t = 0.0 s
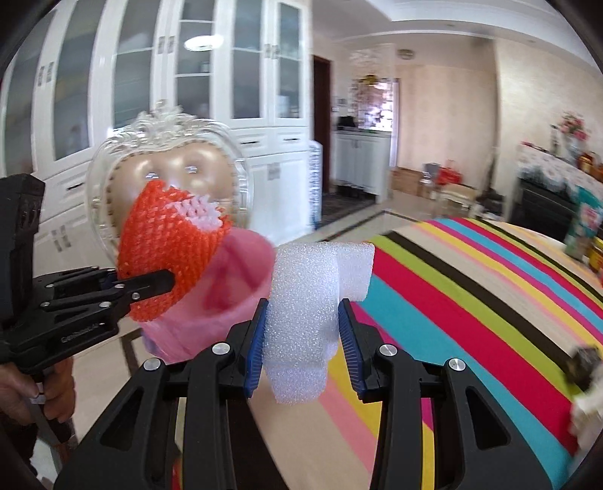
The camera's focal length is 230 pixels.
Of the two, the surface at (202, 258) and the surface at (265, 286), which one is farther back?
surface at (265, 286)
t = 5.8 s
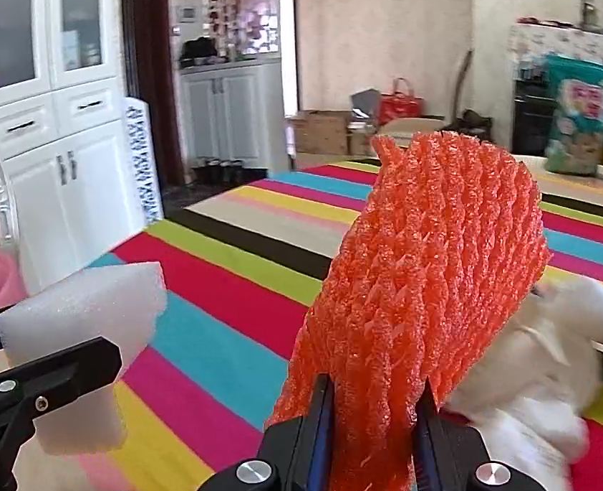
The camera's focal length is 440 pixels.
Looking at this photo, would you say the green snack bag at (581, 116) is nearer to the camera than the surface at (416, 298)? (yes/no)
no
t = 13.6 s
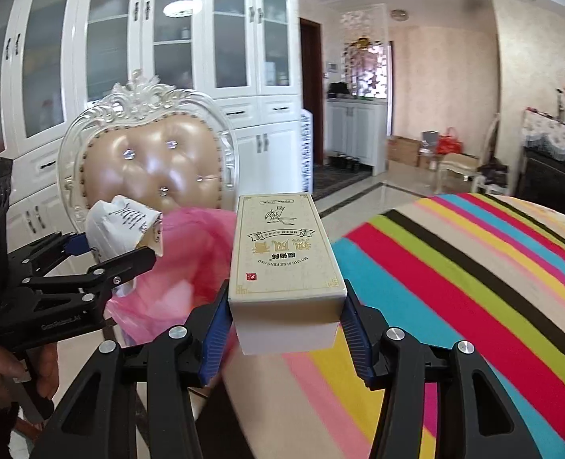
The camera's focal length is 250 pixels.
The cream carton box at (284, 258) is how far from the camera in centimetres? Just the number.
11.7
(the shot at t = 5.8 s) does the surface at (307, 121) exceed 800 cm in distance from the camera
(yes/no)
no
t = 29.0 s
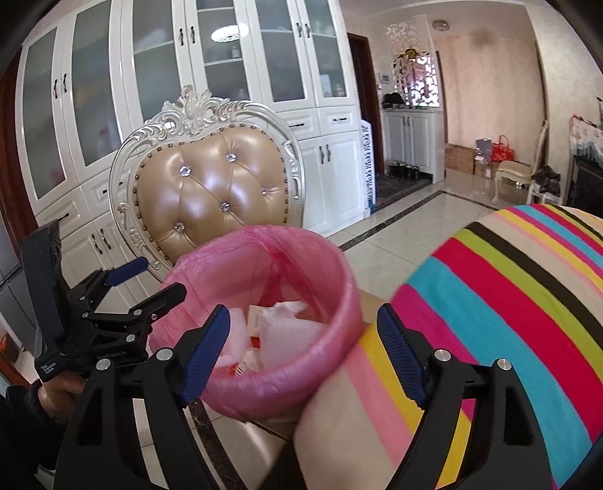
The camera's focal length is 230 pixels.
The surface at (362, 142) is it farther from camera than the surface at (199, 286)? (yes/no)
yes
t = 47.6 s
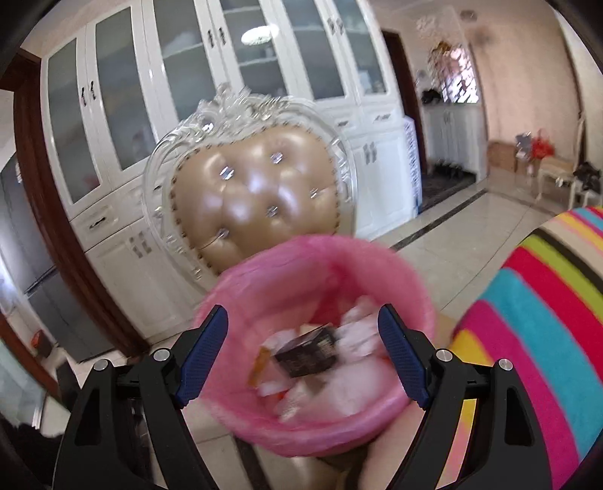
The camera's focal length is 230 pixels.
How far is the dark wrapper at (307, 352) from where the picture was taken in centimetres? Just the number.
22.9
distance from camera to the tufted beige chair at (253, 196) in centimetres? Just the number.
49.3
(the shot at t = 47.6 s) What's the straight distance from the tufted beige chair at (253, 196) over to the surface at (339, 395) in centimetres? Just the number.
43.0
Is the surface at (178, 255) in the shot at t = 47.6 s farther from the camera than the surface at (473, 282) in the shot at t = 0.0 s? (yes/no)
yes
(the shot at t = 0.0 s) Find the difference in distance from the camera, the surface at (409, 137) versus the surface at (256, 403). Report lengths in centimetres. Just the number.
331.3
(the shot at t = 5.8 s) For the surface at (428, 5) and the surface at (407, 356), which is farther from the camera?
surface at (428, 5)
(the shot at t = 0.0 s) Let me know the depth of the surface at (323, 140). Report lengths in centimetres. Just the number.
309.7
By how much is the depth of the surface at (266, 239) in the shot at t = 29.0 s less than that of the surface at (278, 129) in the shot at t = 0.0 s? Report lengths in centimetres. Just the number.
122.0
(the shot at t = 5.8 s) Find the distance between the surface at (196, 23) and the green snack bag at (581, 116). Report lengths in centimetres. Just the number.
342.5
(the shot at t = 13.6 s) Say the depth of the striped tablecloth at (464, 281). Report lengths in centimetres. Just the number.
26.9
